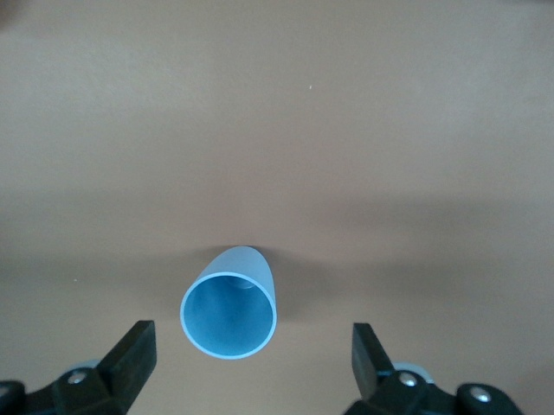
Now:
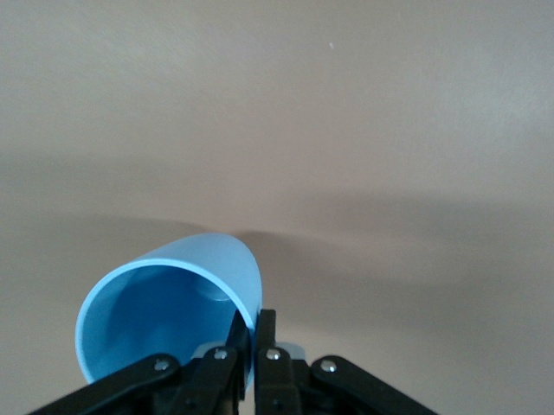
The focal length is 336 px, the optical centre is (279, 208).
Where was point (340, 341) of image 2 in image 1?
[340, 304]
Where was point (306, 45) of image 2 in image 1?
[294, 91]
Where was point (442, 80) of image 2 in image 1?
[392, 106]
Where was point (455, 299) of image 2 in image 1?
[422, 263]
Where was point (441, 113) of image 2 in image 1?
[394, 129]
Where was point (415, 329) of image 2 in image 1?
[395, 289]
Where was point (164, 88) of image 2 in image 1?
[196, 129]
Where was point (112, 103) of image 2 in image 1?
[159, 143]
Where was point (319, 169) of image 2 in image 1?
[312, 177]
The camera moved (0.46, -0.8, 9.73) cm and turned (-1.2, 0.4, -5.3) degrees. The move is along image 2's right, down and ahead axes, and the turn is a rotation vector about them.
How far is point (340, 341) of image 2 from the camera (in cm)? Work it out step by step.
Same point in image 1: (340, 304)
Lens distortion: small
With the camera's turn undone = (340, 304) rotated by (1.2, -0.4, 5.3) degrees = (328, 301)
Disparity in y = 301 - 341 = -40 px
Pixels from centre = 301 - 208 = 93 px
Depth = (focal length · move down - pixels from centre · move ahead) / disparity = (336 · (-0.8) - 93 · 9.73) / (-40) = (-268.8 - 904.89) / (-40) = -1173.69 / (-40) = 29.3 cm
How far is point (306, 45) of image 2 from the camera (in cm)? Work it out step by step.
Same point in image 1: (294, 91)
Lens distortion: small
With the camera's turn undone = (294, 91) rotated by (1.2, -0.4, 5.3) degrees = (303, 85)
Disparity in y = 85 - 45 = 40 px
Pixels from centre = 85 - 208 = -123 px
Depth = (focal length · move down - pixels from centre · move ahead) / disparity = (336 · (-0.8) - (-123) · 9.73) / 40 = (-268.8 - (-1196.79)) / 40 = 927.99 / 40 = 23.2 cm
